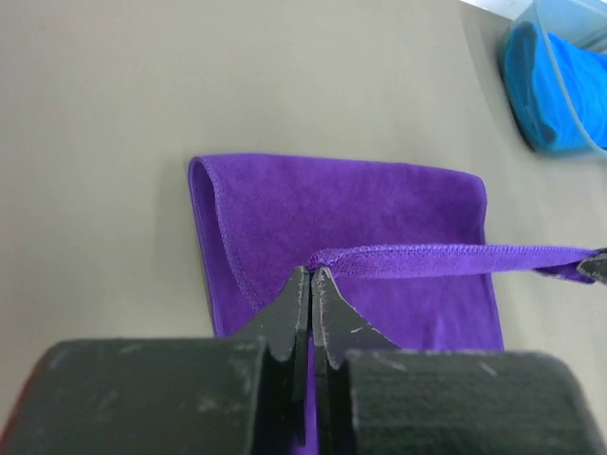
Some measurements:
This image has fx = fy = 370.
Report the depth value at pixel (133, 409).
(1) 3 cm
(2) 2 cm
1
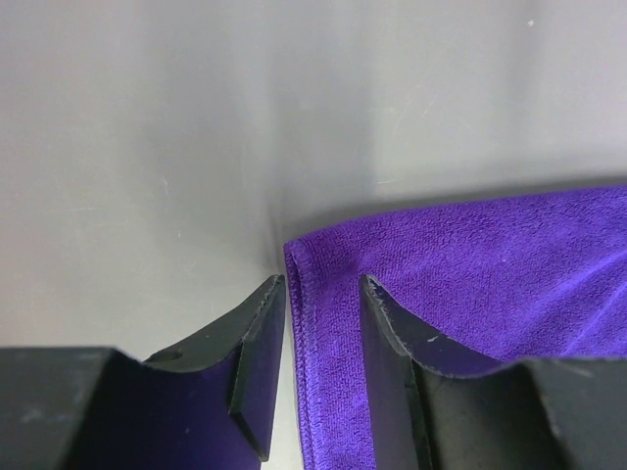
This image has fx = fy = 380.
Report the depth value at pixel (120, 45).
(1) 19 cm
(2) 12 cm
2
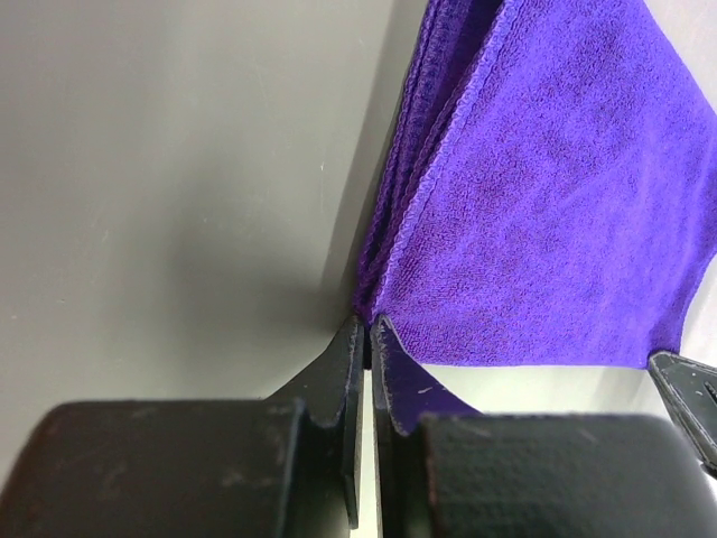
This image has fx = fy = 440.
Report the depth value at pixel (26, 110).
(1) 17 cm
(2) 8 cm
2
